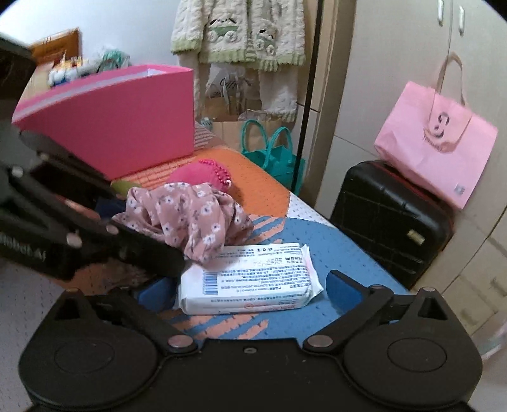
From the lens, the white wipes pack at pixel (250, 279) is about 0.13 metres away.
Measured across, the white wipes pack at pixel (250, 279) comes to 0.04 metres.
